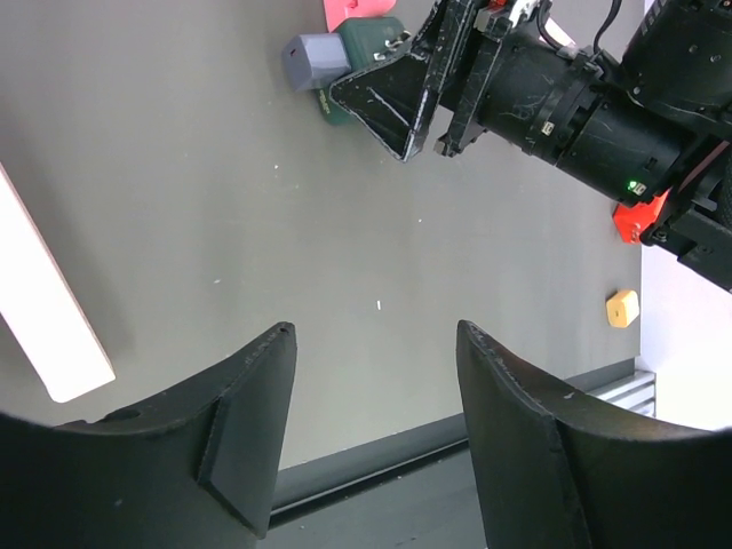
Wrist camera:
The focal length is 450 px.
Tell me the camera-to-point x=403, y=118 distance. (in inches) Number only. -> 11.0
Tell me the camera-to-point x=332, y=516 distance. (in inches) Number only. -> 14.1
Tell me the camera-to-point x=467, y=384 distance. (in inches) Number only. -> 5.0
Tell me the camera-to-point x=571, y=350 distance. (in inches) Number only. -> 23.2
